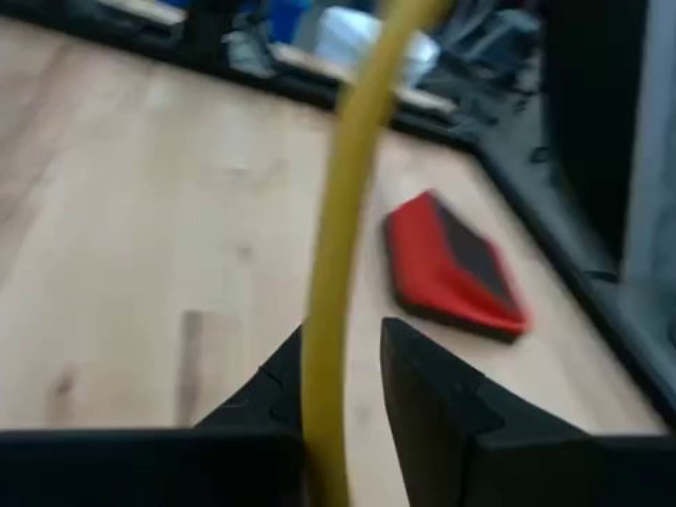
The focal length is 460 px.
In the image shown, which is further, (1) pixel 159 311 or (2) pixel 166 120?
(2) pixel 166 120

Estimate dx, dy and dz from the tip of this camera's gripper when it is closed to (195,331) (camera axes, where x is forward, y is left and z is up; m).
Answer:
(0.141, 0.085, -0.024)

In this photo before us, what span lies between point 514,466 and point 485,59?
12.313ft

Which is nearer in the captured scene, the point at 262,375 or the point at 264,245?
the point at 262,375

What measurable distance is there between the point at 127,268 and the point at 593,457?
0.877ft

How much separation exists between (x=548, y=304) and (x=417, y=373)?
388mm

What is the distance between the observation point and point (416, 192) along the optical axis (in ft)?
1.592

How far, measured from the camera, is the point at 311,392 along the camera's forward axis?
6.6cm

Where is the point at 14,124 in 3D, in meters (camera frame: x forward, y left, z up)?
(0.313, 0.232, 0.093)

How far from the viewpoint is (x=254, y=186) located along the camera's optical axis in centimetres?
37.4

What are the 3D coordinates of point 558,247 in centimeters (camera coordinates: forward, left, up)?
(48.2, -22.7, 0.7)

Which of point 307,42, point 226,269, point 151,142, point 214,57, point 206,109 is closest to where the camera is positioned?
point 226,269

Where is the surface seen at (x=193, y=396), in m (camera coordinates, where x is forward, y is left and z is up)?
(0.223, 0.072, -0.071)

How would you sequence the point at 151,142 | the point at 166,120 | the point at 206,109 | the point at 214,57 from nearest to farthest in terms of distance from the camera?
the point at 151,142 → the point at 166,120 → the point at 206,109 → the point at 214,57

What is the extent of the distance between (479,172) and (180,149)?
0.385 metres

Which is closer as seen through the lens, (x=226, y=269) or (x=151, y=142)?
(x=226, y=269)

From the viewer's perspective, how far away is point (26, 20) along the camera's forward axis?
0.420 m

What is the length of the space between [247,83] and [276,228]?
24.0cm

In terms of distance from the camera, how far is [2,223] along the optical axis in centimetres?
25.0

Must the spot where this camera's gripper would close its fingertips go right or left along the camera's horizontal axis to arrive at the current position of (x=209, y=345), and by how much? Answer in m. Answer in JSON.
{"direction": "left", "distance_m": 0.076}

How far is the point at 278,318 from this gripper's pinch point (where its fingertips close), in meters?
0.179

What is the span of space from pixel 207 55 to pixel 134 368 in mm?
376

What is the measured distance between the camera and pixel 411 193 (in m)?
0.478

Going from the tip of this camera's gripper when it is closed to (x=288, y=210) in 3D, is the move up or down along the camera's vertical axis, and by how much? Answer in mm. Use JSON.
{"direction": "up", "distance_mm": 54}

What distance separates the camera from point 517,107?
3.739 metres

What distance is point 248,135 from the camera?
1.420ft

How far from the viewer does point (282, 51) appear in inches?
24.82
